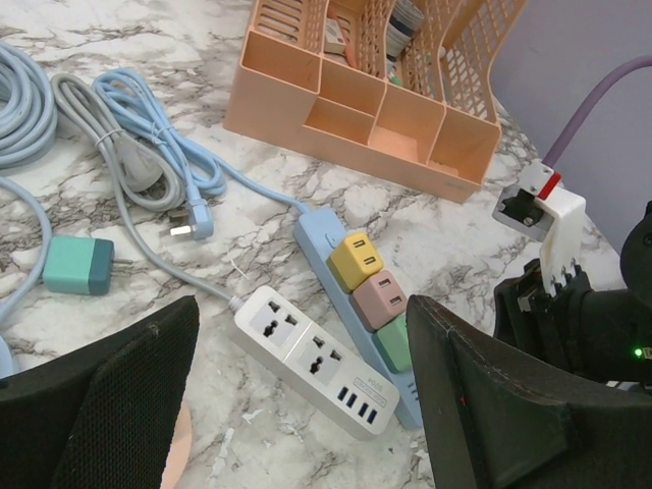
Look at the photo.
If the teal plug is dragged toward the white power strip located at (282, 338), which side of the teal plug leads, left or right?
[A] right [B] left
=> A
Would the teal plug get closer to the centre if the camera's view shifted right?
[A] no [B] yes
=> A
